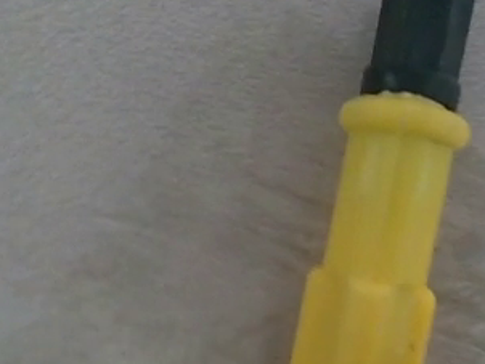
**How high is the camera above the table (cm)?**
Around 10.3 cm.

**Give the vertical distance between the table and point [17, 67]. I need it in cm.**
Around 0.0 cm.

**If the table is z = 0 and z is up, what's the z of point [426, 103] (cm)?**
Around 1.6 cm.

